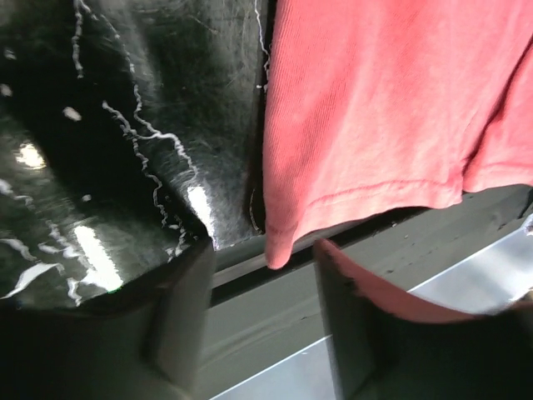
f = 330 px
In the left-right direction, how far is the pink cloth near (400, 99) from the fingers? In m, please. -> 0.061m right.
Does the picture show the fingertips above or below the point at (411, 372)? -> Above.
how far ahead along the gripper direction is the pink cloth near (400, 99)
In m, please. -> 0.047m.
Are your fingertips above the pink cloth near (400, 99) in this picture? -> No.
